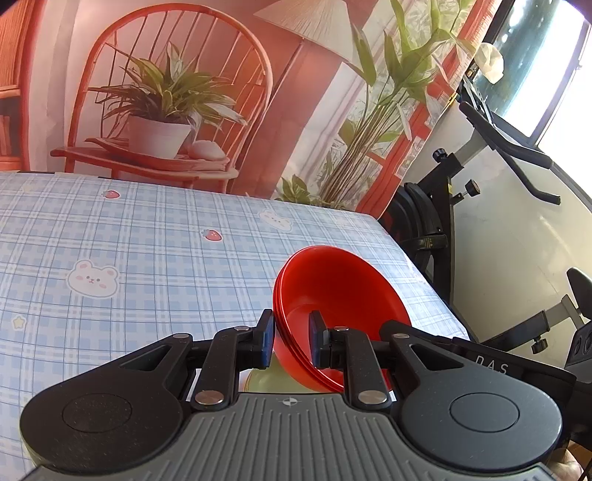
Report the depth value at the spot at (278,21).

Around 15.6 in.

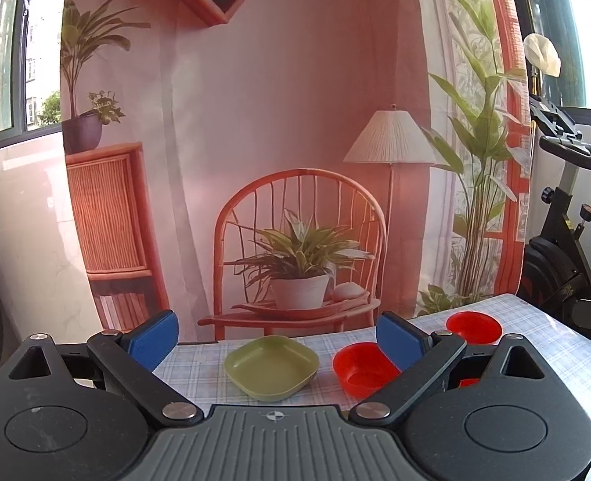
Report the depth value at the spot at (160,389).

Around 2.6 in.

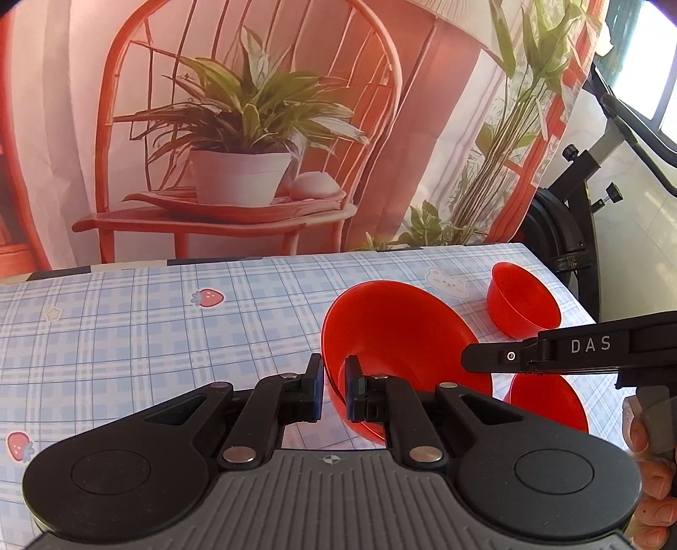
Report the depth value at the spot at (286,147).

Around 15.7 in.

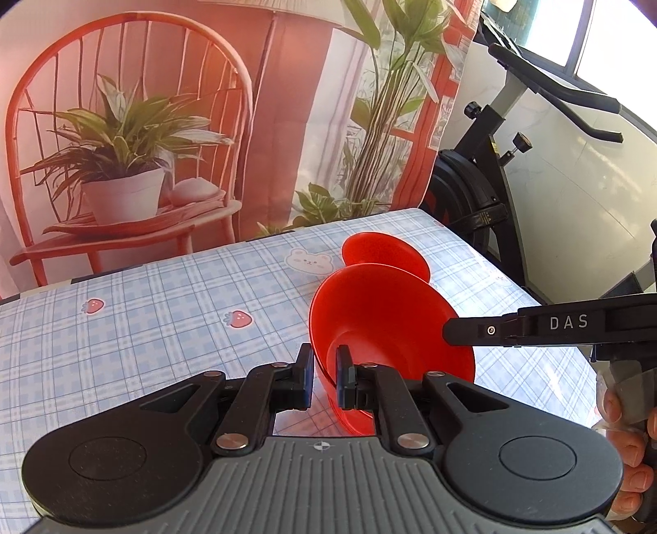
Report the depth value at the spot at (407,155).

Around 26.4 in.

